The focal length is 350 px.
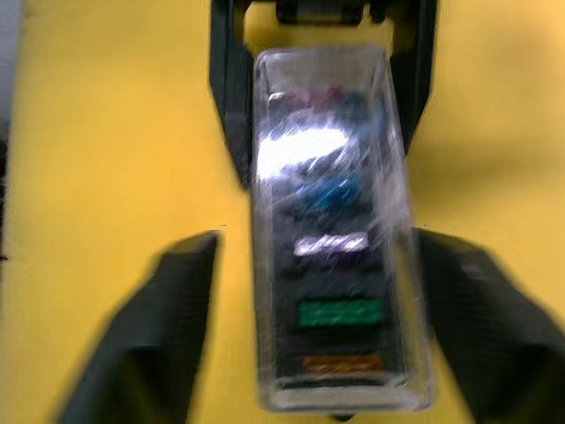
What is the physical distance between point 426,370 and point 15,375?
13.1 cm

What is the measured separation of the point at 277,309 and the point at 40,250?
0.313 ft

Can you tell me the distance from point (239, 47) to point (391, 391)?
119 millimetres

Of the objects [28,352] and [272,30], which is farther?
[272,30]

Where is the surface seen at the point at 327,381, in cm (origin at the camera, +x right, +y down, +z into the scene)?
(1.2, 4.5, 9.1)

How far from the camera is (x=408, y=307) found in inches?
3.59

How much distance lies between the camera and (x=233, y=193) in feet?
0.442

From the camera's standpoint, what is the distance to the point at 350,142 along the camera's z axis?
108mm

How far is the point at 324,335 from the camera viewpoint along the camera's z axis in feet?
0.310

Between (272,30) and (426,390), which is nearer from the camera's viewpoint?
(426,390)

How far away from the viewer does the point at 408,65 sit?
0.127m

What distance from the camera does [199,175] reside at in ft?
0.451

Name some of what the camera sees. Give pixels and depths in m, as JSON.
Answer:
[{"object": "small fuses", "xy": [340, 311], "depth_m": 0.095}]

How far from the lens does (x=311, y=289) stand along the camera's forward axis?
3.85 inches

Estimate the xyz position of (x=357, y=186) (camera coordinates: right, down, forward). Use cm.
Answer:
(2.3, -0.6, 10.5)

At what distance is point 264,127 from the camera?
112mm

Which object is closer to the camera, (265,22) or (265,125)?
(265,125)

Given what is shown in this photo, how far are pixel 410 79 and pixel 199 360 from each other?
116 mm
